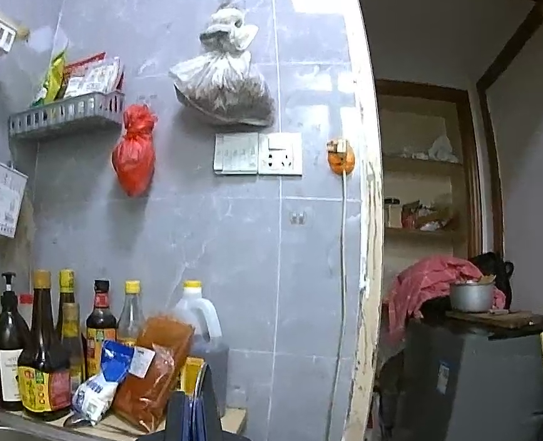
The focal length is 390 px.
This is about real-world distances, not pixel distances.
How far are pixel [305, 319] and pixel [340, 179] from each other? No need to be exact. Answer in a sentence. I get 277mm.
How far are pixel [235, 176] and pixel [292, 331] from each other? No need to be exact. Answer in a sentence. I get 320mm.
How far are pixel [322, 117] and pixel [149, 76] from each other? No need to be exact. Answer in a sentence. I get 393mm.
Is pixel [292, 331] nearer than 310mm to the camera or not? No
